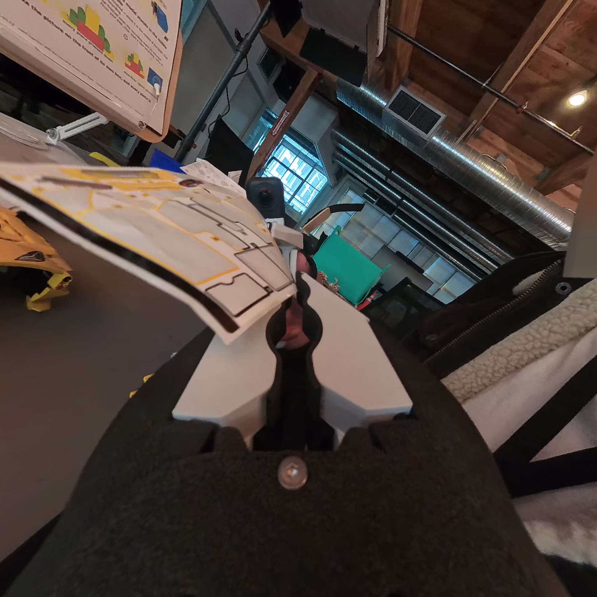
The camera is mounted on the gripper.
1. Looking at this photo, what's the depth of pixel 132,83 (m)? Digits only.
0.431
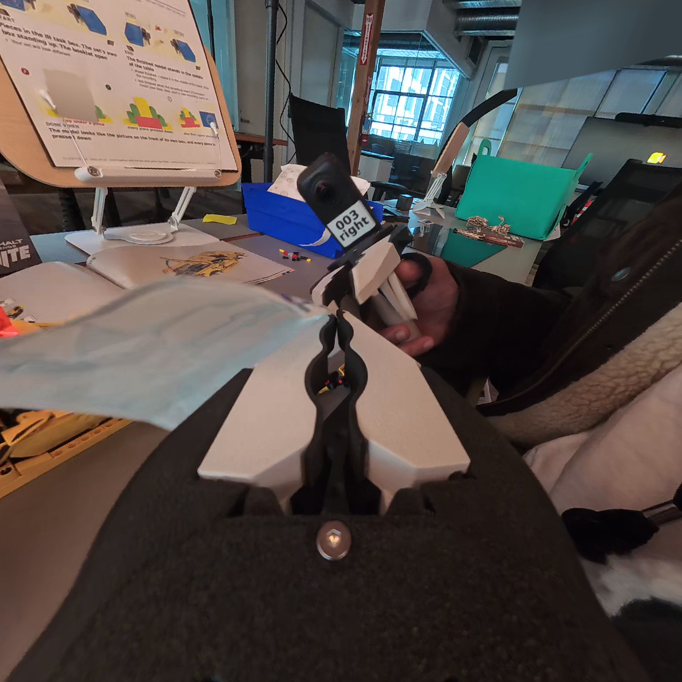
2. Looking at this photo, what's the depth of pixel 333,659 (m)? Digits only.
0.038
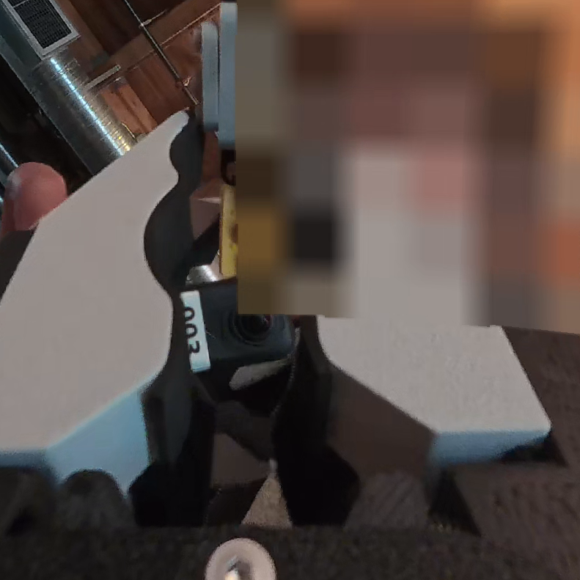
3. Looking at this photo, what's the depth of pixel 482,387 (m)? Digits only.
0.076
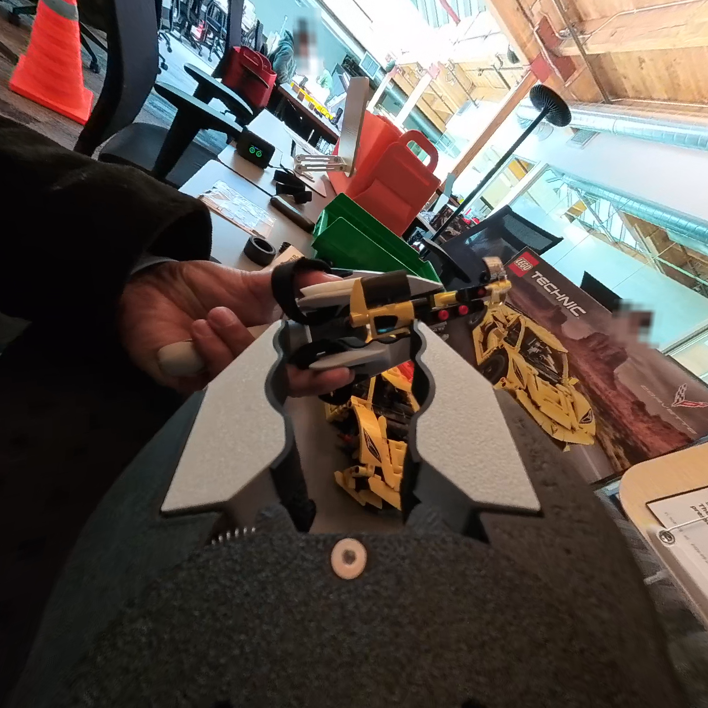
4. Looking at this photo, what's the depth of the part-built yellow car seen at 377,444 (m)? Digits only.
0.266
